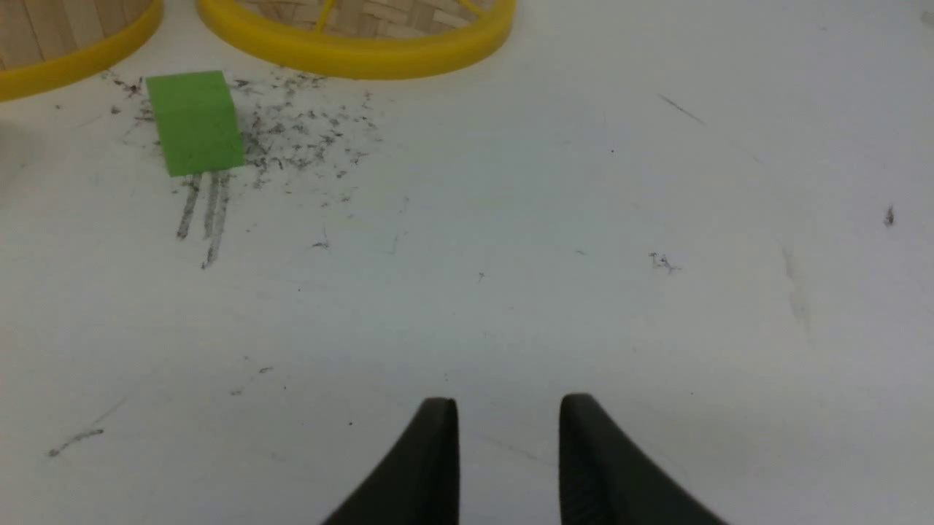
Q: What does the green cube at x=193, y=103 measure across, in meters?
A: Maybe 0.029 meters.
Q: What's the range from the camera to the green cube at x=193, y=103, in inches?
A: About 10.0 inches from the camera.
